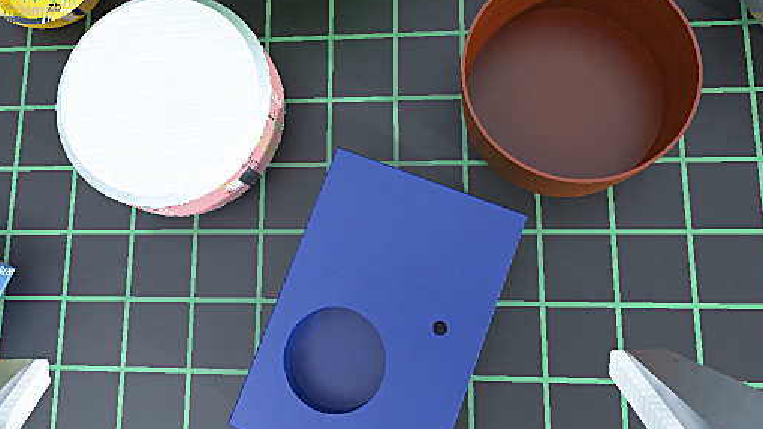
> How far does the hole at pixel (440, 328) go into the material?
0.3 inches.
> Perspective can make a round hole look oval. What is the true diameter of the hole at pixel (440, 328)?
0.2 inches.
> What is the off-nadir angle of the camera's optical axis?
8°.
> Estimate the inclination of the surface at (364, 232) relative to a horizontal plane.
0°.
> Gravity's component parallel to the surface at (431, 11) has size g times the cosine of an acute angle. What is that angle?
90°.
